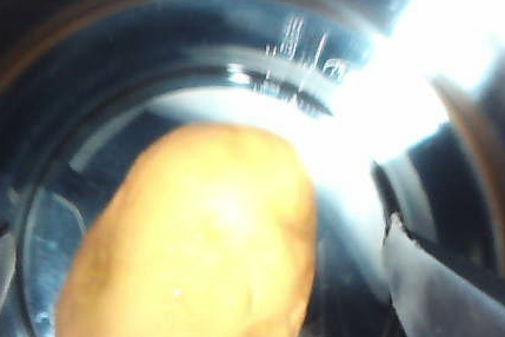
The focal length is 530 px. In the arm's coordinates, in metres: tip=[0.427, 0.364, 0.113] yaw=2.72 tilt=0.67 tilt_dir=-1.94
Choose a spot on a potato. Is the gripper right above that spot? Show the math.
Potato: at (191, 264)
Going straight down, the gripper lands at: (199, 235)
Gap right in the picture ~ -0.001 m
Gap up in the picture ~ -0.008 m
Picture right, in the arm's axes = (cos(yaw), sin(yaw)) = (cos(2.72), sin(2.72)) = (-0.912, 0.409)
Picture up, in the arm's axes = (-sin(yaw), cos(yaw)) = (-0.409, -0.912)
Move = gap right * picture right + gap up * picture up = -0.001 * (-0.912, 0.409) + (-0.008) * (-0.409, -0.912) = (0.004, 0.007) m
Goal = tip + move = (0.427, 0.364) + (0.004, 0.007) = (0.431, 0.371) m
Length of the move = sqrt(0.004**2 + 0.007**2) = 0.008 m
Lined up (within 0.02 m)? 0.008 < 0.02, so yes
